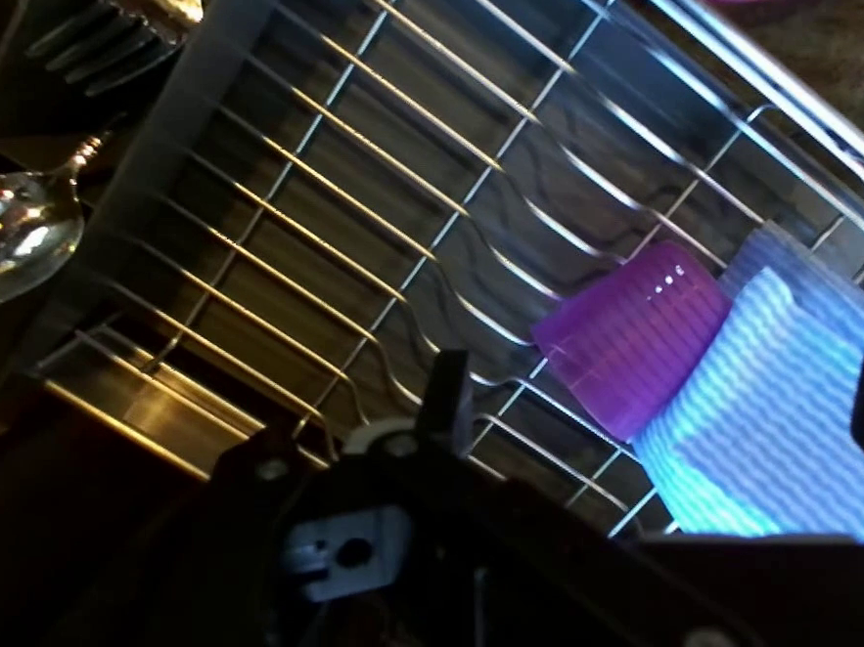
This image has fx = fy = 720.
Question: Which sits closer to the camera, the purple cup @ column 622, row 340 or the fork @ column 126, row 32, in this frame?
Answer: The fork.

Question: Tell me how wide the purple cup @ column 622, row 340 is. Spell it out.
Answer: Eight centimetres.

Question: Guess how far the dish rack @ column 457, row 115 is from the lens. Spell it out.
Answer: Thirty-seven centimetres.

